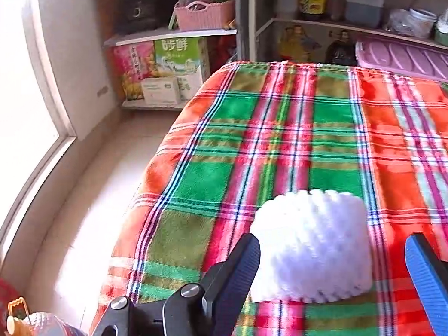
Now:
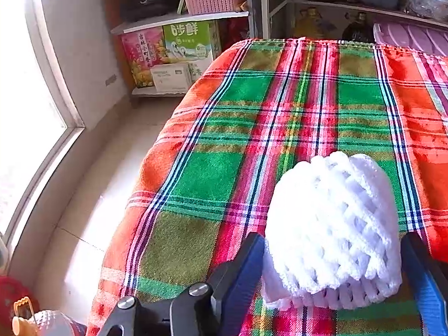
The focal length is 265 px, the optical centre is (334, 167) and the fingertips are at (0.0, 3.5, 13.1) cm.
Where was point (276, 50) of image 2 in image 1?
[262, 72]
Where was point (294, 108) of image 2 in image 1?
[276, 125]
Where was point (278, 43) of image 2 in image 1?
[263, 66]
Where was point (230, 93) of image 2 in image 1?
[221, 111]
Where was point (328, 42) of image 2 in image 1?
[308, 65]
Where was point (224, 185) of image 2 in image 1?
[217, 189]
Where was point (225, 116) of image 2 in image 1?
[217, 132]
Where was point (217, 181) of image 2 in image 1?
[212, 186]
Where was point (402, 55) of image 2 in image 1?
[374, 76]
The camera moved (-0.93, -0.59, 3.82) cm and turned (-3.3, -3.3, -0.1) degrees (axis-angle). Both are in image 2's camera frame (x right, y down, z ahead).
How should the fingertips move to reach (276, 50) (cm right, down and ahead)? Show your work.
Same point in image 1: (262, 72)
Lens distortion: too large to triangulate
Depth ≈ 28.7 cm
Right of the camera ≈ -6.9 cm
Down from the camera ≈ -14.0 cm
From the fingertips = (right, down, depth) - fingertips = (-6.9, -14.0, 28.7) - (0.0, 3.5, 13.1) = (-6.9, -17.5, 15.6) cm
Is that point where the fingertips would close? no
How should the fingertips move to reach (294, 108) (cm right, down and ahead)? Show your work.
Same point in image 1: (276, 125)
Lens distortion: small
With the camera's turn undone = (276, 125) rotated by (3.3, 3.3, 0.1) degrees = (291, 110)
Shift in x = 291 - 294 = -3 px, too small to triangulate
Depth ≈ 22.2 cm
Right of the camera ≈ -3.5 cm
Down from the camera ≈ -5.1 cm
From the fingertips = (right, down, depth) - fingertips = (-3.5, -5.1, 22.2) - (0.0, 3.5, 13.1) = (-3.5, -8.6, 9.1) cm
Is that point where the fingertips would close? no
